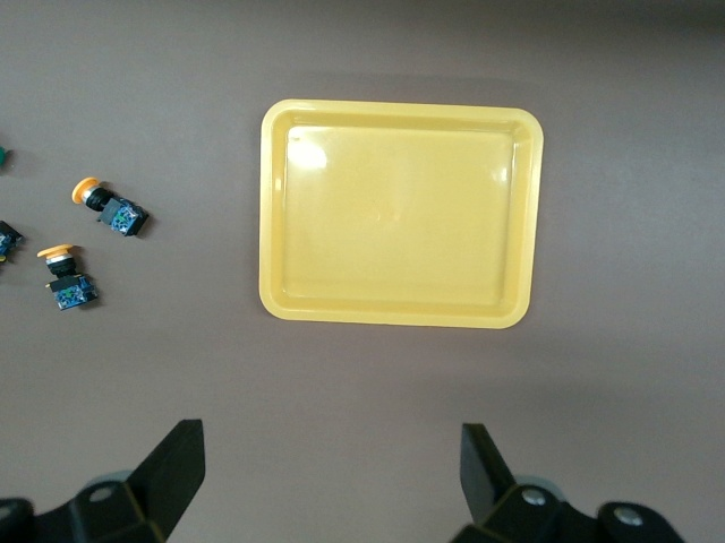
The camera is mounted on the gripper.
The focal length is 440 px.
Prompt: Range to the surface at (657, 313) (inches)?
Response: Somewhere near 22.3 in.

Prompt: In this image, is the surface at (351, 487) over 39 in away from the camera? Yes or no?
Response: no

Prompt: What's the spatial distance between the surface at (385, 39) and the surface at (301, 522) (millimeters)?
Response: They're about 649 mm apart.

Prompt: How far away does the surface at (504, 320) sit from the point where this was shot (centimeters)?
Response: 55.1 cm.

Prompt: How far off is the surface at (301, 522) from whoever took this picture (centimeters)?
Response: About 60.7 cm from the camera.

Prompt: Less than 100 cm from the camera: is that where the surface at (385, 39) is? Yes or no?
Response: yes

